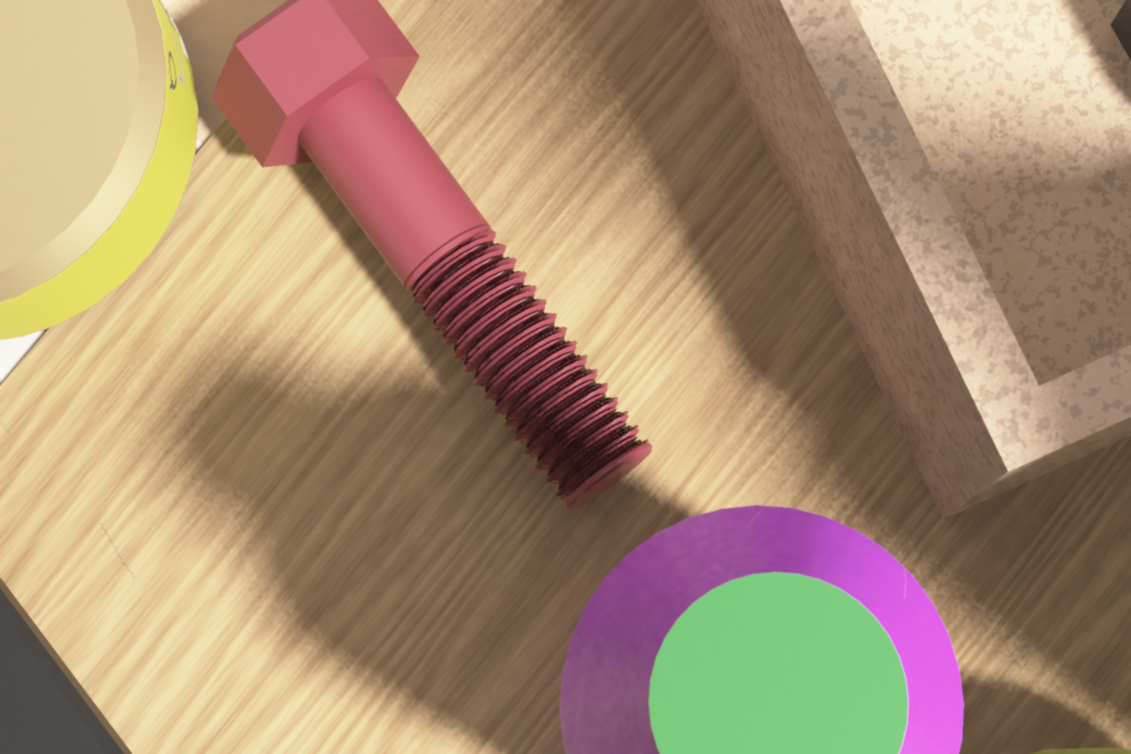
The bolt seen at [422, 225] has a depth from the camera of 38.2 cm.
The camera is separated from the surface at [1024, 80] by 40.4 cm.
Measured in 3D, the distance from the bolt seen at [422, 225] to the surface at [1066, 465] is 12.7 cm.
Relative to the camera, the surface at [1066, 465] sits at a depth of 39.5 cm.
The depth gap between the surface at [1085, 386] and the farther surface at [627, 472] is 6.8 cm.
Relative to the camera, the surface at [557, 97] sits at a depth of 41.1 cm.
